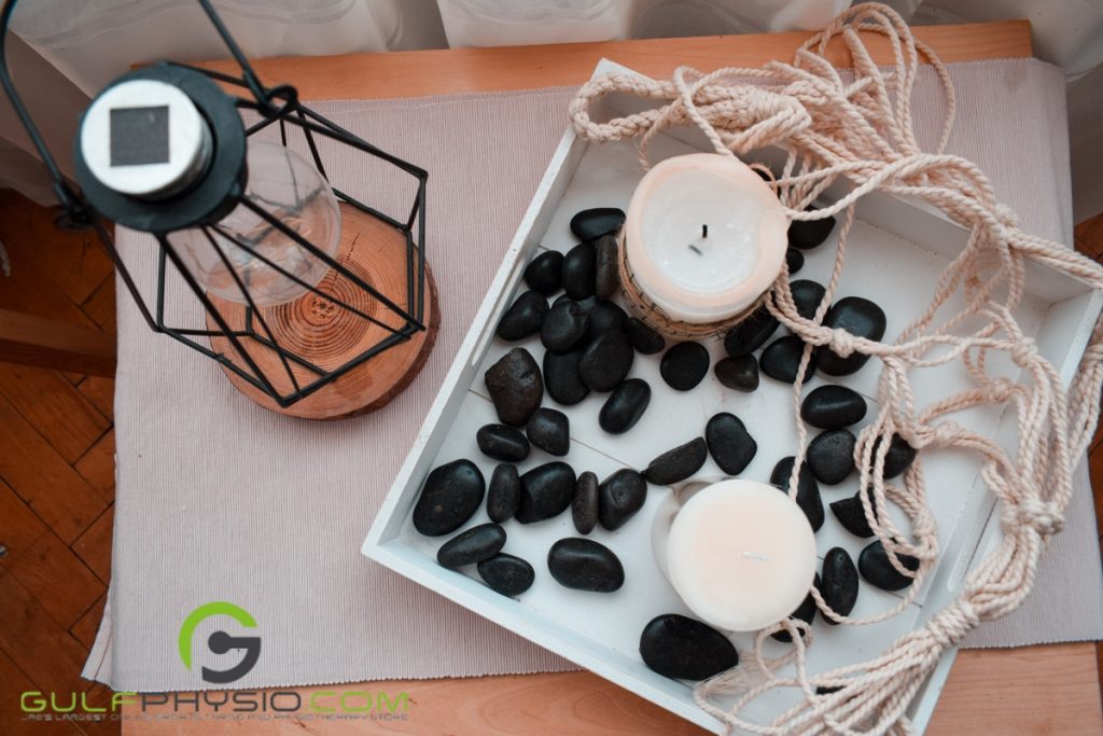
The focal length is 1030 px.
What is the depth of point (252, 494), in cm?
58.1
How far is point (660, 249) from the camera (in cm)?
49.0
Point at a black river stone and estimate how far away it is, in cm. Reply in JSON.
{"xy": [685, 648], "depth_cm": 53.3}
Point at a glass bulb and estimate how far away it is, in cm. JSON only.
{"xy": [262, 238], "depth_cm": 47.5}
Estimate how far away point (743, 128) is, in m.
0.504
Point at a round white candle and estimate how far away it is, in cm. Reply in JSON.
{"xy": [703, 237], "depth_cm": 49.0}
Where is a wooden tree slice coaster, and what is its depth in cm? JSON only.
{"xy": [339, 329], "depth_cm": 54.7}
